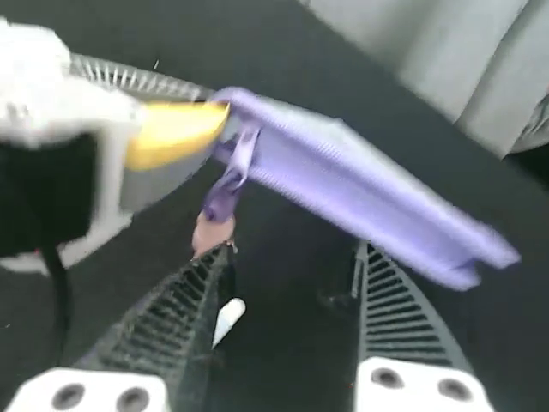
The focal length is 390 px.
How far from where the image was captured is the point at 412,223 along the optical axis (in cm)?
18.2

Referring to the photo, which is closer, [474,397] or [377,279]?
[474,397]

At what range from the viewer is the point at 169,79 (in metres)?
0.367

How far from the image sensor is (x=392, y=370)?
0.254ft

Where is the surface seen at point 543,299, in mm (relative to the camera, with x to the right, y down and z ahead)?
(220, 76, 311)

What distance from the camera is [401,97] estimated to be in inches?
17.17

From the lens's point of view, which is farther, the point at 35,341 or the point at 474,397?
the point at 35,341

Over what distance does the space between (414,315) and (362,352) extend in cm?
2.0

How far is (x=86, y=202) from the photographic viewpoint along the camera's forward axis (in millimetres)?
114

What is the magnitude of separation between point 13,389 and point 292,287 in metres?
0.167

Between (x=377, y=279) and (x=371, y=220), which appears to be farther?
(x=371, y=220)

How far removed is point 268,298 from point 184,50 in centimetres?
27.7

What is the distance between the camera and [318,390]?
0.231 meters

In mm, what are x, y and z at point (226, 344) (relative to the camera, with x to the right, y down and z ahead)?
(-25, 85, 234)

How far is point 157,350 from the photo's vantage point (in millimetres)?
87

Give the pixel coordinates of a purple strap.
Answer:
(230, 180)

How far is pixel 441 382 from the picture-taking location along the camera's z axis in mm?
75

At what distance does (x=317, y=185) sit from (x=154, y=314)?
0.102m
